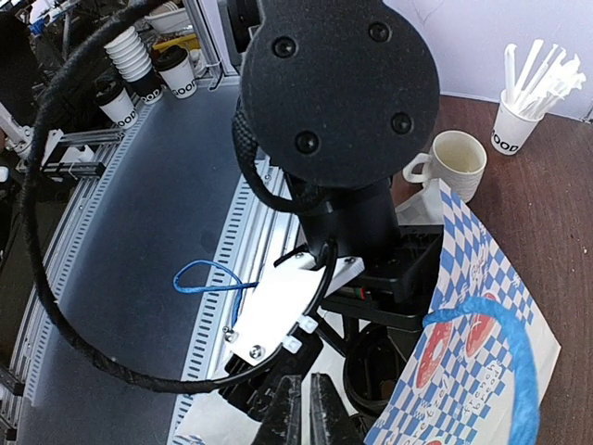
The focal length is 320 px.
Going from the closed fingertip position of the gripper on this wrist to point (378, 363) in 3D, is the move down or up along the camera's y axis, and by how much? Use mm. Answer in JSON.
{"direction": "down", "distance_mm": 51}

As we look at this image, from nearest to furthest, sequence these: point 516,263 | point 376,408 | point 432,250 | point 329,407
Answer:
point 329,407, point 432,250, point 376,408, point 516,263

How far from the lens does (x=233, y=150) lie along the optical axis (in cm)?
60.9

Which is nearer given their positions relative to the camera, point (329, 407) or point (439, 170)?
point (329, 407)

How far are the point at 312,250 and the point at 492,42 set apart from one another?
0.679 meters

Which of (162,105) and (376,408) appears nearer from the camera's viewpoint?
(376,408)

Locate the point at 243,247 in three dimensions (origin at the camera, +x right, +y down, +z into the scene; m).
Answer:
(-0.094, 0.045, 0.502)

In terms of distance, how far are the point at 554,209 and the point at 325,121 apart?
589 mm

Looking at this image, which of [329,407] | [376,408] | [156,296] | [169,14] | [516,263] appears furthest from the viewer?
[169,14]

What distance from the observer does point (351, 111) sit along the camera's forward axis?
8.1cm

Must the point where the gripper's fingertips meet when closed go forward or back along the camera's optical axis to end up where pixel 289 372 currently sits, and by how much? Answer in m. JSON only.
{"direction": "forward", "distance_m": 0.037}

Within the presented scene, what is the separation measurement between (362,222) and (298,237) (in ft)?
1.151

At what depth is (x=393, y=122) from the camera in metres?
0.082

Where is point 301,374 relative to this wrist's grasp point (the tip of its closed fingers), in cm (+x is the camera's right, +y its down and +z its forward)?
(-0.1, 1.6, 4.1)

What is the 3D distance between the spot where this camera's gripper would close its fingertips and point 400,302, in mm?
72

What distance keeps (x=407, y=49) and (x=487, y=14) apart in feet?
2.135

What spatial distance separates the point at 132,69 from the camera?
637 mm

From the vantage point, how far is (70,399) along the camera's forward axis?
0.398 meters

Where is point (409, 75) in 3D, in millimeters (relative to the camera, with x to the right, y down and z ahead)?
(30, -40, 78)

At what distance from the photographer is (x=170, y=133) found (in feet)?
2.194

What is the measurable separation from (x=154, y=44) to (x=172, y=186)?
0.565m

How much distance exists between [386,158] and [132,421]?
20.95 inches

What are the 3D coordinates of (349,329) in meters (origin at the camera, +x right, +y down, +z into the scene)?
(0.038, 0.085, 0.234)

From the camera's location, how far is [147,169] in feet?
2.048

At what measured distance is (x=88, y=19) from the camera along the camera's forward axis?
2733 millimetres

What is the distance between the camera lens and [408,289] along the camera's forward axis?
0.446 ft

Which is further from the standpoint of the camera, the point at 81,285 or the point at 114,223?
the point at 114,223
